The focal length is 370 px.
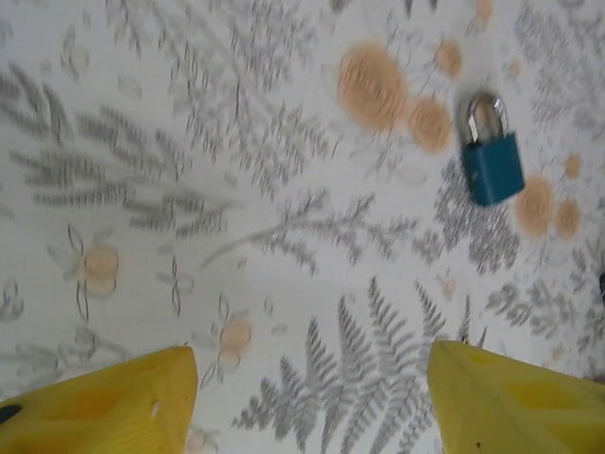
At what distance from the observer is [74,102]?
0.121 metres

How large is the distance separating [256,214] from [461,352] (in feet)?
0.310

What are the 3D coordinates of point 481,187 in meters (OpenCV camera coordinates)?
(0.098, -0.022, 0.203)

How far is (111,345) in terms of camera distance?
12.9cm

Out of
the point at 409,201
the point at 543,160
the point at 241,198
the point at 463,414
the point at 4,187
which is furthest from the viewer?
the point at 543,160

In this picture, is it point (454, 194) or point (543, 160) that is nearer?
point (454, 194)

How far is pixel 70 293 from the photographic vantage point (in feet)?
0.402

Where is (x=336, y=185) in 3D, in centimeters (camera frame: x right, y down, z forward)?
(1.4, -1.9, 17.0)

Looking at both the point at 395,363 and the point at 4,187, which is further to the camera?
the point at 395,363

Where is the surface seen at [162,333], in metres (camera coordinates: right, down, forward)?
(-0.054, 0.040, 0.137)

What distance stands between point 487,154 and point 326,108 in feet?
0.314

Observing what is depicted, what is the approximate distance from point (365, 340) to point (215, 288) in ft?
0.266

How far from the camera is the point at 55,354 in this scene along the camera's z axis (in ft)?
0.398

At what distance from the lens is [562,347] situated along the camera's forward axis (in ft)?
0.879

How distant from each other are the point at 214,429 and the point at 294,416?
0.119 feet

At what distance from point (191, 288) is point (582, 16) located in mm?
320

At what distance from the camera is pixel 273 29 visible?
5.99 inches

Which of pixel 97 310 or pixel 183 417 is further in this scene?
pixel 97 310

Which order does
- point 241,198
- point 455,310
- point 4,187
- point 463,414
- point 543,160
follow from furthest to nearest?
point 543,160, point 455,310, point 241,198, point 4,187, point 463,414

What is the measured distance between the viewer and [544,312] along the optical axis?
255 millimetres

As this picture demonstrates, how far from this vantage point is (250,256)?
0.152 metres

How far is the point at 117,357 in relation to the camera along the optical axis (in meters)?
0.130

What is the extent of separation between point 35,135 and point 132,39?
0.152ft
